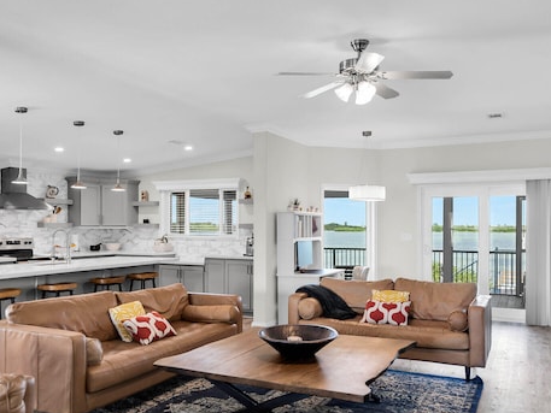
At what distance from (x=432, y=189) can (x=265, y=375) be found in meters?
5.67

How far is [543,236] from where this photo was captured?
7.46 meters

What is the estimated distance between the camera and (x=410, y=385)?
4519 millimetres

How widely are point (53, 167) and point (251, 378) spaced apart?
704cm

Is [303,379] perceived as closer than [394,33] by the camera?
Yes

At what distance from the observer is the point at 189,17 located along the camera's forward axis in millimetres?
3417

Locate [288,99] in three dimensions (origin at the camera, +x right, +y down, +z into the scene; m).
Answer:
(0.13, -1.10, 5.59)

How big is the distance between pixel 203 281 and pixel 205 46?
514cm

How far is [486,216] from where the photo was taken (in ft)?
25.9

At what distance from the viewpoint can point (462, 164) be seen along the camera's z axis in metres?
7.98

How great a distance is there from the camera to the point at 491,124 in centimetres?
704

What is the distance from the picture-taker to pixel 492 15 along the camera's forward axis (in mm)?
3426

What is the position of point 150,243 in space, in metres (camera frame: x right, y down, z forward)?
(-2.28, 0.68, 9.72)

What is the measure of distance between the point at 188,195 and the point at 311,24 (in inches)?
243

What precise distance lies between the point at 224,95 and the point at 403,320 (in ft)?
9.12

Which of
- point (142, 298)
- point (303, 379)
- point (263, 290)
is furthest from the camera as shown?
point (263, 290)

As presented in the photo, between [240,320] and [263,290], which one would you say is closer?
[240,320]

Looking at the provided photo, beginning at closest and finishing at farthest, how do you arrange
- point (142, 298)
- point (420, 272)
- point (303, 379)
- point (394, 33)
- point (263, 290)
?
point (303, 379)
point (394, 33)
point (142, 298)
point (263, 290)
point (420, 272)

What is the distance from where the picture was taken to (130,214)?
9.69 metres

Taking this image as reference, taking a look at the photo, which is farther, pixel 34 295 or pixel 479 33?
pixel 34 295

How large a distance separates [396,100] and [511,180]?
9.34 ft

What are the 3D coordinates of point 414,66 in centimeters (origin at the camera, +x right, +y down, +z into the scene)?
(113, -114, 448)

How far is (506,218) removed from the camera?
782 cm
